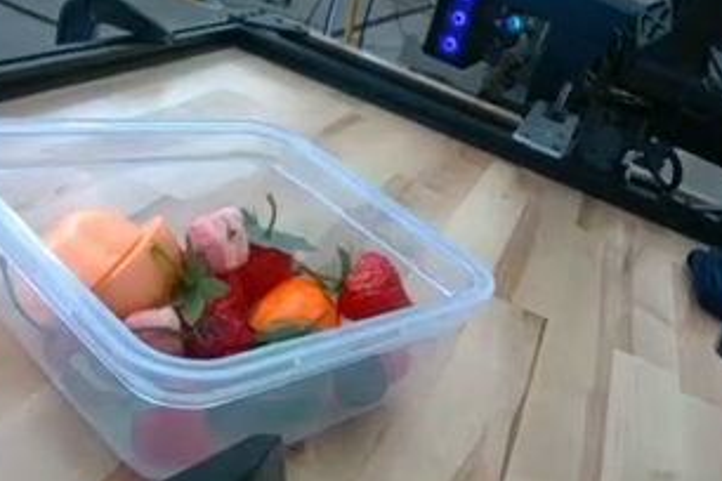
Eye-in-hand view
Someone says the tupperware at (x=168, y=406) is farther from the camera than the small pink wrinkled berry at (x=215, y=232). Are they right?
No.
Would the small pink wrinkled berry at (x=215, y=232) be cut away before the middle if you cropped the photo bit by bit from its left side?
Yes.
